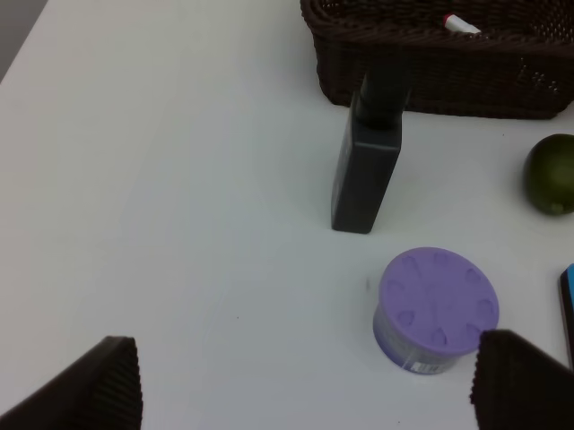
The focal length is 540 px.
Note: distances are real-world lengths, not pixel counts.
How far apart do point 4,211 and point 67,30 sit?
0.237 metres

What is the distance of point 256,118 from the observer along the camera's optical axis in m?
0.515

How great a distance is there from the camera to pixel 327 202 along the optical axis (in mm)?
460

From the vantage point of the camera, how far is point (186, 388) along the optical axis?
35.8 centimetres

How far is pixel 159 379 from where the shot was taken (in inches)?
14.17

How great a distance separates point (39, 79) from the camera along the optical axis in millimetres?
524

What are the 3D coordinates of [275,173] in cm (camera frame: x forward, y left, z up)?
(47.6, 1.4, 3.9)

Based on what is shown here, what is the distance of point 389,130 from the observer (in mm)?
361

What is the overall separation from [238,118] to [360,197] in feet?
0.561

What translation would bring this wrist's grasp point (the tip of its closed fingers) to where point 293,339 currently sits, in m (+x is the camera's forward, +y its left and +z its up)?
(0.260, 0.002, -0.056)

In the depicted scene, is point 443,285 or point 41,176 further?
point 41,176

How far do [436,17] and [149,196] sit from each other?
376 millimetres

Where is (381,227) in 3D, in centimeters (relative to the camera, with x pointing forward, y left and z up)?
(44.9, -7.4, -0.9)

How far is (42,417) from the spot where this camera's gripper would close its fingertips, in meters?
0.057

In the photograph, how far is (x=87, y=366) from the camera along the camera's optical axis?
10.2 cm

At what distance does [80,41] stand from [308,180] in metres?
0.288

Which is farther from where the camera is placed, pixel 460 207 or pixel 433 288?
pixel 460 207

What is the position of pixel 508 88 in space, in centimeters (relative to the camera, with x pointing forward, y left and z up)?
(49.0, -19.3, 11.6)

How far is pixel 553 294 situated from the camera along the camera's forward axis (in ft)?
1.390

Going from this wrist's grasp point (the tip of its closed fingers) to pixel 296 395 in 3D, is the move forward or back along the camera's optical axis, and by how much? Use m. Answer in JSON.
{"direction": "forward", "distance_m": 0.237}

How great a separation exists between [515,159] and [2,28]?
537mm

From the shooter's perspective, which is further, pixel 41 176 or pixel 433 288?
pixel 41 176

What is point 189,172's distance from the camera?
1.537 feet

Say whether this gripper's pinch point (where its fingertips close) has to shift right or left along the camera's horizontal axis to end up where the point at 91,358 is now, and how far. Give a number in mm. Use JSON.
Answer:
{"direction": "left", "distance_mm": 42}

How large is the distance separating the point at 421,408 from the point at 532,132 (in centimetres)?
30.7
